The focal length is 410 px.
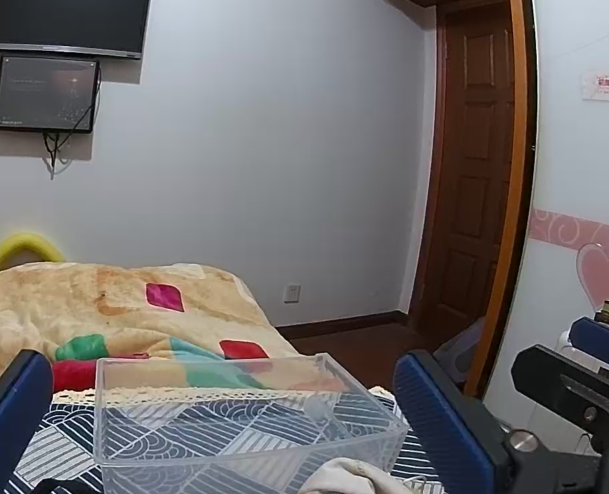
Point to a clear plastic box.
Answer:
(245, 427)

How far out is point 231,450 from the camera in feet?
1.20

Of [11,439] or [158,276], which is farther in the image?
[158,276]

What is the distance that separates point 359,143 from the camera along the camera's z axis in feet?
7.00

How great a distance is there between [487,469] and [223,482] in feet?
0.81

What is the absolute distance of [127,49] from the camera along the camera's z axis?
1327mm

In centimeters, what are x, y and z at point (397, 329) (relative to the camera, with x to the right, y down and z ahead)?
(58.9, 50.7, 249.7)

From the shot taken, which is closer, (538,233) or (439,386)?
(439,386)

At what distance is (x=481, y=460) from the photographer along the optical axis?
7.5cm

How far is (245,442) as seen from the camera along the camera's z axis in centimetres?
38.4

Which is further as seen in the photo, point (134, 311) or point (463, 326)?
point (463, 326)

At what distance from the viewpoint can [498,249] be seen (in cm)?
201.2

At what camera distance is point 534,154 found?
49.68 inches

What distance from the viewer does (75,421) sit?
34.2cm

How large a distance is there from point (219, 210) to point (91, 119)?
0.68 meters

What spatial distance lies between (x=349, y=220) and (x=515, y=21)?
4.374 ft

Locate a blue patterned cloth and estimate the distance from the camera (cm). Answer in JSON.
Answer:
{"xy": [64, 447], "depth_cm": 29.9}

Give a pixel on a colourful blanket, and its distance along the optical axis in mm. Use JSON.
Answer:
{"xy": [124, 307], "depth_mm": 765}

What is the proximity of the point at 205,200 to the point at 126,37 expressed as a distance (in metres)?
0.77

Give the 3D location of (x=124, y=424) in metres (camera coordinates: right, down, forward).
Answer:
(-0.176, 0.185, 0.364)
